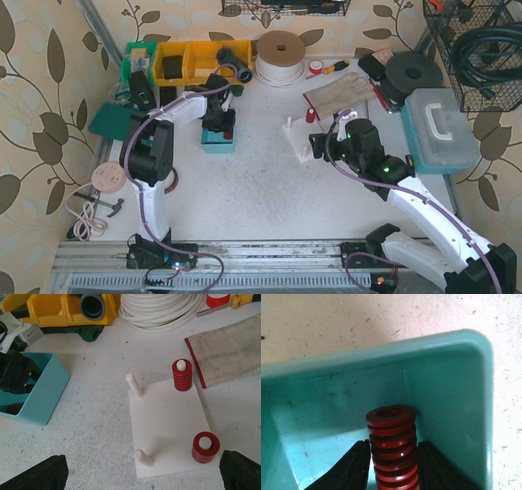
Within 5 cm, is the end effector aimed at the white peg plate seen at [169, 420]? Return a boolean.
False
fingertips to the white peg plate seen at [169, 420], forward component along the tool axis only? Tell me briefly.
17.2 cm more.
